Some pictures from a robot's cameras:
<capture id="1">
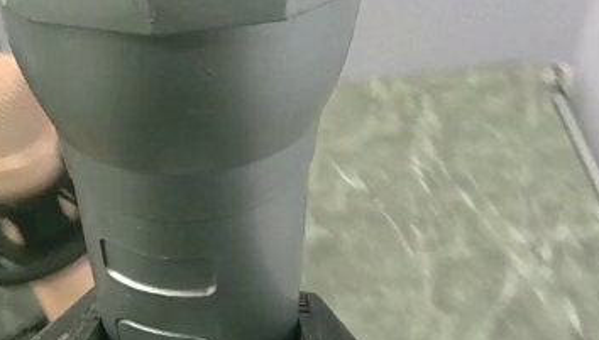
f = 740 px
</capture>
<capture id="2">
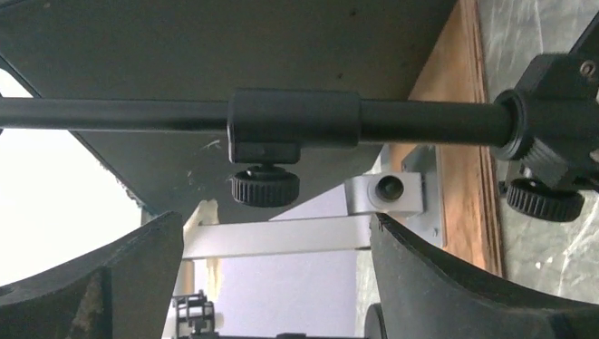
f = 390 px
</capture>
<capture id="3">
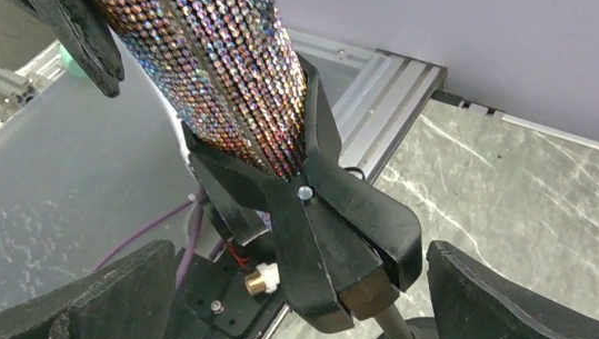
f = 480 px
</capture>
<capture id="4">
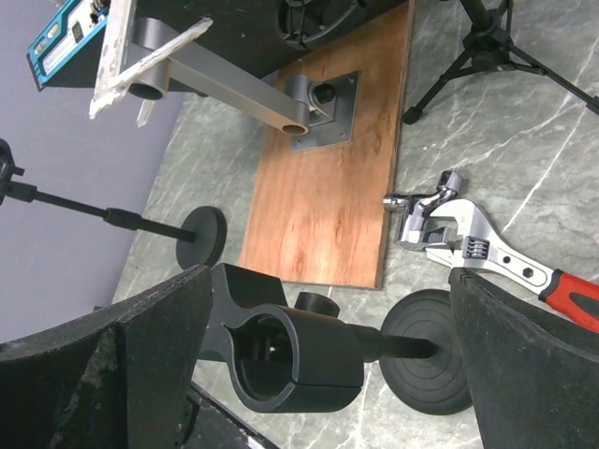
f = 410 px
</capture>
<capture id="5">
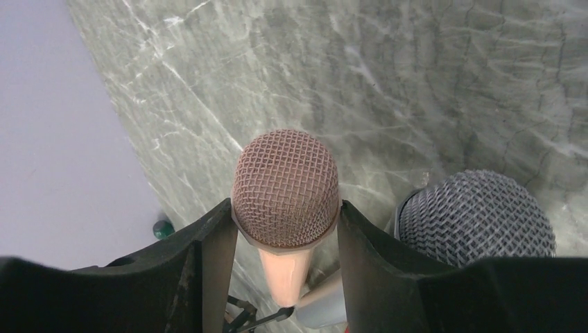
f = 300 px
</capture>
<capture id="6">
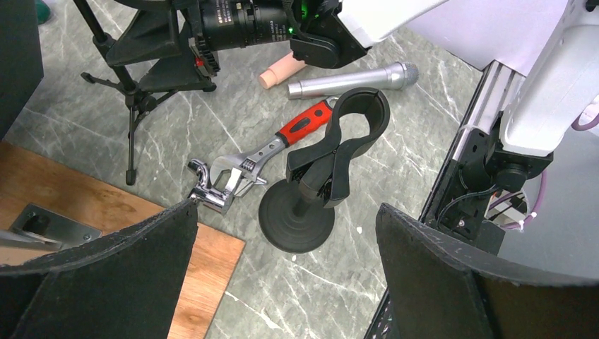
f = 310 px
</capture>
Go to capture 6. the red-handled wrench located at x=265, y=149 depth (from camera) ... 464 millimeters
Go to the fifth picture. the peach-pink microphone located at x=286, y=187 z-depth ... 114 millimeters
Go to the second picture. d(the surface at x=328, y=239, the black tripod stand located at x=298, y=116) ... 241 millimeters
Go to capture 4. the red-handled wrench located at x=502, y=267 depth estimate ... 331 millimeters
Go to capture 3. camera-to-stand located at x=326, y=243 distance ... 126 millimeters
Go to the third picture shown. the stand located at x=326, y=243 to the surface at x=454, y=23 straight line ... 476 millimeters
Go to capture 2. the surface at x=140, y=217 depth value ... 360 millimeters
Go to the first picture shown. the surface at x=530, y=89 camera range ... 765 millimeters
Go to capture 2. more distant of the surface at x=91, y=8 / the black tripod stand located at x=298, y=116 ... The surface at x=91, y=8
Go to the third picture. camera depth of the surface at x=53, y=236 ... 547 millimeters
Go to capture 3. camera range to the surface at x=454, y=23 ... 534 millimeters
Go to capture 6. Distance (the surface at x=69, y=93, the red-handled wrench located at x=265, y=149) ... 309 millimeters
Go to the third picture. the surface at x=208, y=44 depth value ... 108 millimeters
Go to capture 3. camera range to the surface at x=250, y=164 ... 143 millimeters
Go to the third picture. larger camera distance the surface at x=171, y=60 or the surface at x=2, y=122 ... The surface at x=2, y=122
